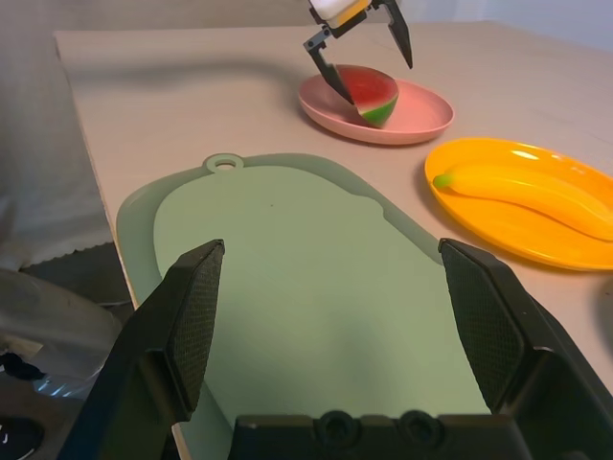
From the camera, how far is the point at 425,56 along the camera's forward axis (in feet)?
2.247

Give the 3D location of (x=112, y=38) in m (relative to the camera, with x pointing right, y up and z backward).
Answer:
(-0.312, 0.316, -0.617)

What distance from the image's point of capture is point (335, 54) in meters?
0.660

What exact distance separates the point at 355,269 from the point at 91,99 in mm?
384

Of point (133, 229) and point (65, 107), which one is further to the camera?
point (65, 107)

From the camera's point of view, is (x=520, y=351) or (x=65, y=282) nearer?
(x=520, y=351)

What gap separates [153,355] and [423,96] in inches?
19.84

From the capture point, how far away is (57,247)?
119.5 centimetres

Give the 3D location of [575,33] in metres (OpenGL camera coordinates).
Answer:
(0.655, 0.470, -0.893)

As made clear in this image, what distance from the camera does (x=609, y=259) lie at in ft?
0.943

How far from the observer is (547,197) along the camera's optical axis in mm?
343

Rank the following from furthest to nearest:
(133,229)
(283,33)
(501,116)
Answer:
1. (283,33)
2. (501,116)
3. (133,229)

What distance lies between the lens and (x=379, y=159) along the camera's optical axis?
38.7 cm

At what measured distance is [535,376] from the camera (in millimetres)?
78

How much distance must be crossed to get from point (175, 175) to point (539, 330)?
12.15 inches

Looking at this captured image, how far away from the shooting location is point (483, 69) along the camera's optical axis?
65.2 cm

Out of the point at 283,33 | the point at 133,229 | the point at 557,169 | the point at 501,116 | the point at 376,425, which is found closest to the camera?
the point at 376,425

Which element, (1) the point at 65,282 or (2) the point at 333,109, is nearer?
(2) the point at 333,109

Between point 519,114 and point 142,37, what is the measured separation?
60.4 cm

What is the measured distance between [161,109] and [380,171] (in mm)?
264

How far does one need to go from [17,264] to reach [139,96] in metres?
1.008

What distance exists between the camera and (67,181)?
3.569ft

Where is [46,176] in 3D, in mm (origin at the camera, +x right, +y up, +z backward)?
(-715, 148, -1049)
